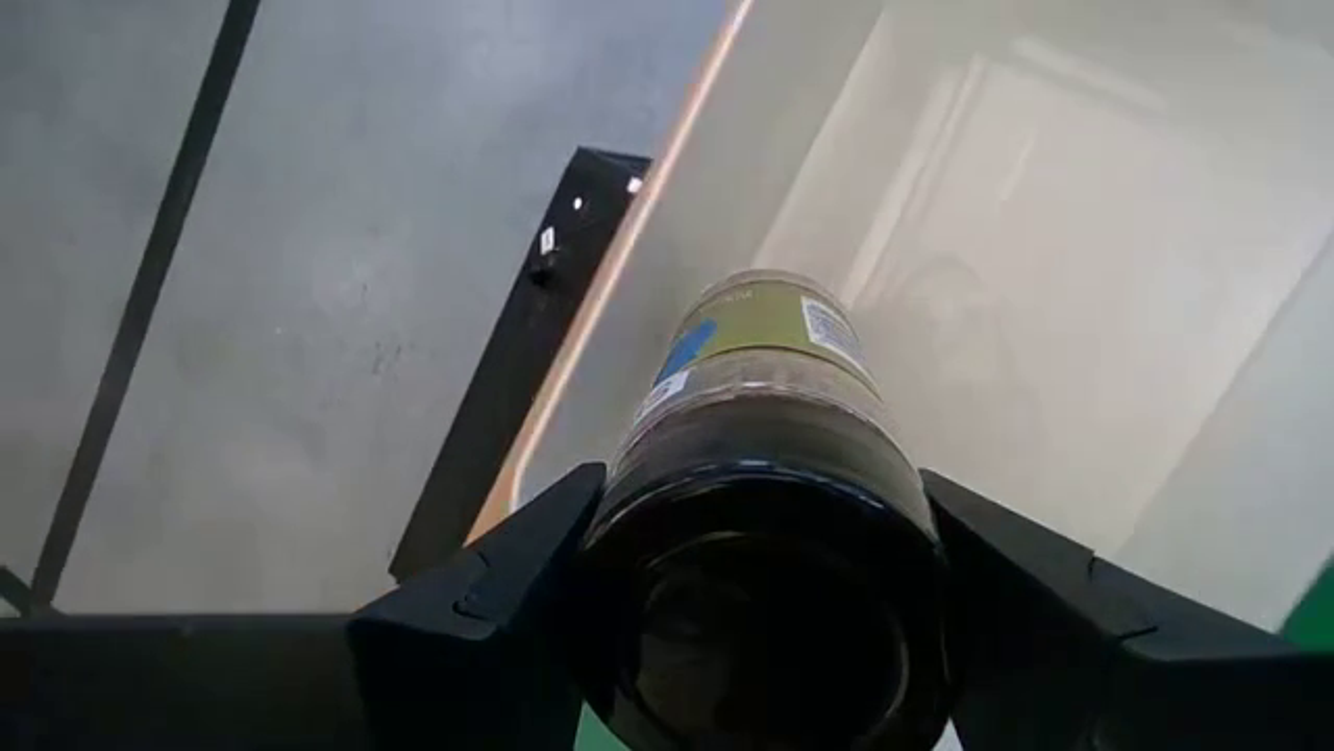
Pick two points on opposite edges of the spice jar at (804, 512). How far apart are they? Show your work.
Real size ≈ 3.6 cm
Edge pixels: (597, 512), (930, 512)
Size in the image = 930 − 597 = 333 px
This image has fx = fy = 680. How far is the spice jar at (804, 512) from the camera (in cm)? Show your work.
Depth = focal length × real size / size in the image = 680 × 3.6 / 333 = 7.4 cm
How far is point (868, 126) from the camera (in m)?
0.180
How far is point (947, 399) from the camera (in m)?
0.179
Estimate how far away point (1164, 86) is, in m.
0.162
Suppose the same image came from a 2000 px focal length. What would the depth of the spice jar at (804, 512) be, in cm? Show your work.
Depth = focal length × real size / size in the image = 2000 × 3.6 / 333 = 21.6 cm
